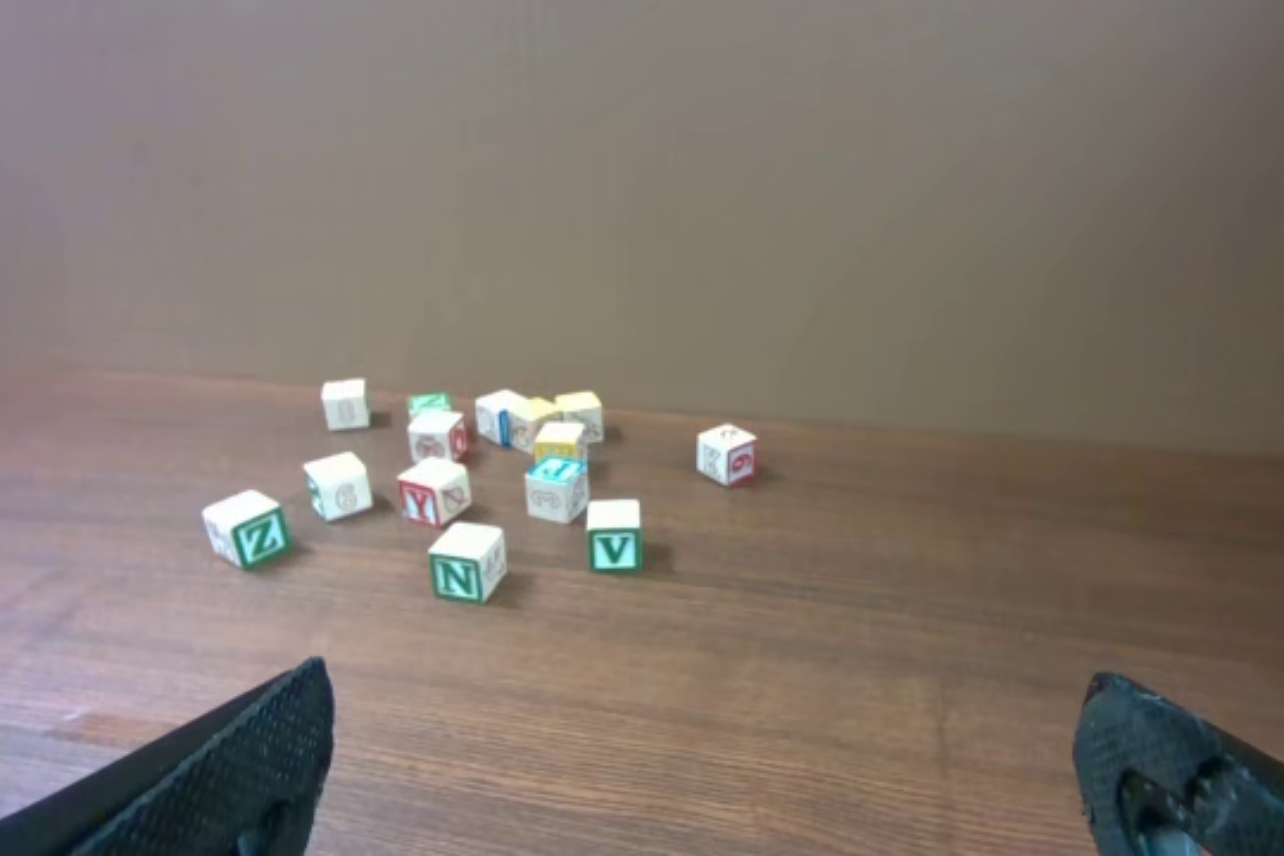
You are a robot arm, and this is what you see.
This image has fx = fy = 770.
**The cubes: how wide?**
0.039m

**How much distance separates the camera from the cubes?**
0.405m

